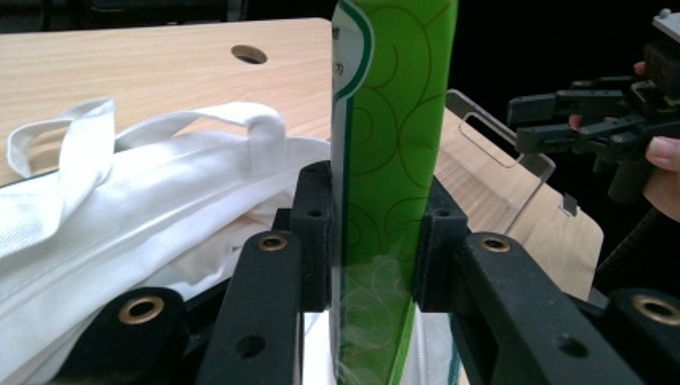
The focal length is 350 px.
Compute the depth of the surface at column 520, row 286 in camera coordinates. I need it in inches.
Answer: 2.5
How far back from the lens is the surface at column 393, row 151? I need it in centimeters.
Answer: 7.7
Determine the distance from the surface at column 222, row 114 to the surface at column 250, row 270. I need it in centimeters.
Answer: 14.9
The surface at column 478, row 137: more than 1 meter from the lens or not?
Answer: No
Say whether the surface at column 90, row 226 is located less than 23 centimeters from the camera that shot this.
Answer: Yes
